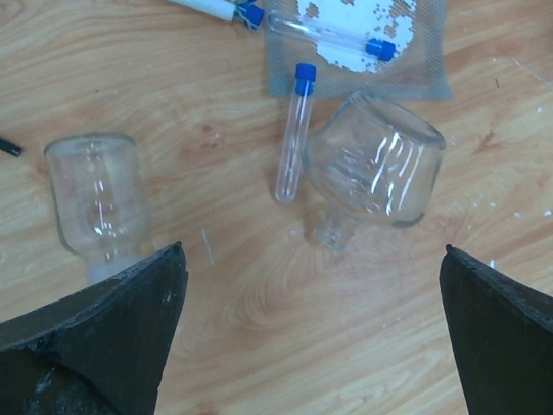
How far away from the viewer does the spot at [540, 379] sit? I need it in centimetres. Reply in plain English.
Answer:
Estimated at 8.0 cm.
does the spot at [528, 231] sit closer to the lens than the spot at [3, 247] does
Answer:
no
From the camera, how far is the spot at [91, 116]? I need it in centimetres. Reply in plain English.
Answer:
26.9 cm.
Give me the depth of the spot at [318, 12]. I need it in centimetres. Reply in plain English.
Answer:
It's about 28.9 cm away.
How far back from the lens is the spot at [397, 33]? I need it in centimetres. Reply in plain English.
Answer:
I'd say 29.6 cm.
Between the spot at [528, 231] and the spot at [91, 116], how far is it? I need it in centimetres. Reply in plain English.
Answer:
About 30.3 cm apart.
What is the distance between the camera and the spot at [107, 96]? I need it in centimetres. Reply in plain English.
Answer:
Roughly 27.0 cm from the viewpoint.
